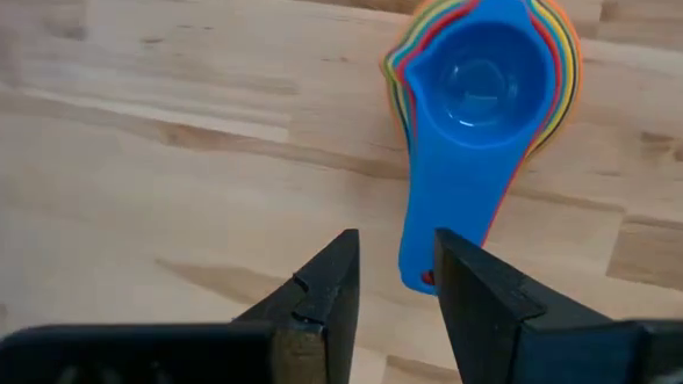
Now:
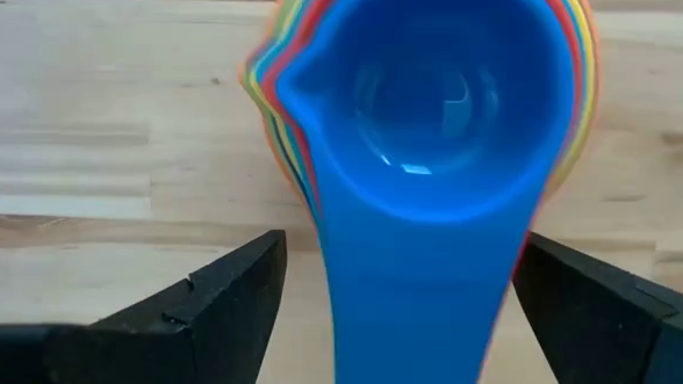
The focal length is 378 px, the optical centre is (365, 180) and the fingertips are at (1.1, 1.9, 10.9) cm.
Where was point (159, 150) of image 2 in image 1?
[300, 99]
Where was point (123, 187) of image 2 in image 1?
[273, 120]
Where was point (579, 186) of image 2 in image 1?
[576, 160]
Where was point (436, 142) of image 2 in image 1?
[481, 113]
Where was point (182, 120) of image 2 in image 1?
[319, 81]
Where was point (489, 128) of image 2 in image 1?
[511, 109]
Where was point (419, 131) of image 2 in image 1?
[473, 106]
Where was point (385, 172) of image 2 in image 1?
[451, 121]
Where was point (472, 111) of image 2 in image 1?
[503, 99]
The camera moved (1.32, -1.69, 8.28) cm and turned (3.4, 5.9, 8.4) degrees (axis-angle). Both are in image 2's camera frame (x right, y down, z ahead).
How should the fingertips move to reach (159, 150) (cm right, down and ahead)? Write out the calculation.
In image 1: (300, 99)
Lens distortion: small
With the camera's turn undone = (300, 99) rotated by (-3.4, -5.9, -8.4) degrees = (250, 134)
Disparity in x = 250 - 159 = 91 px
Pixels from centre = 250 - 365 = -115 px
Depth = (focal length * move right - pixels from centre * move ahead) / disparity = (378 * 1.32 - (-115) * 8.28) / 91 = (498.96 - (-952.2)) / 91 = 1451.16 / 91 = 15.9 cm
Right of the camera = (x - centre x) * depth / focal length = (159 - 365) * 15.9 / 378 = -8.7 cm
Down from the camera = (y - centre y) * depth / focal length = (150 - 180) * 15.9 / 378 = -1.3 cm
Offset = (right, down, depth) - fingertips = (-8.7, -1.3, 15.9) - (1.1, 1.9, 10.9) = (-9.8, -3.2, 5.0) cm
Between the fingers? no
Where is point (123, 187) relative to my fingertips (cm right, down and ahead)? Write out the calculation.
In image 1: (273, 120)
Lens distortion: small
With the camera's turn undone = (273, 120) rotated by (-3.4, -5.9, -8.4) degrees = (225, 158)
Disparity in x = 225 - 123 = 102 px
Pixels from centre = 225 - 365 = -140 px
Depth = (focal length * move right - pixels from centre * move ahead) / disparity = (378 * 1.32 - (-140) * 8.28) / 102 = (498.96 - (-1159.2)) / 102 = 1658.16 / 102 = 16.3 cm
Right of the camera ~ -10.6 cm
Down from the camera ~ 0.3 cm
Offset = (right, down, depth) - fingertips = (-10.6, 0.3, 16.3) - (1.1, 1.9, 10.9) = (-11.7, -1.6, 5.4) cm
Between the fingers? no
